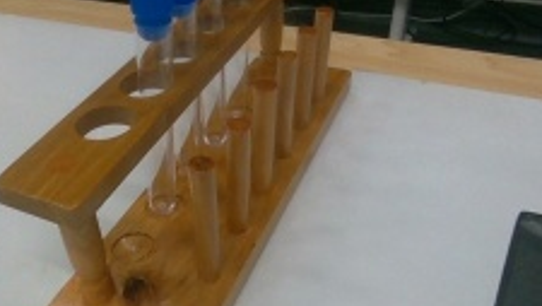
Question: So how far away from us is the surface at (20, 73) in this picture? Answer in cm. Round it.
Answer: 40 cm, roughly.

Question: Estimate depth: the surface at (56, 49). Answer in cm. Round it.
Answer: The surface at (56, 49) sits about 43 cm away.

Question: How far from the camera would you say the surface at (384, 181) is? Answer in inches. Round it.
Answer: About 12 in.

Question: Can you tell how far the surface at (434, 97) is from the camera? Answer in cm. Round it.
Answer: I'd say 36 cm.

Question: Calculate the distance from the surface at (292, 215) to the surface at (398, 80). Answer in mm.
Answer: Close to 156 mm.

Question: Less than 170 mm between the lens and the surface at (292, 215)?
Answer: No.

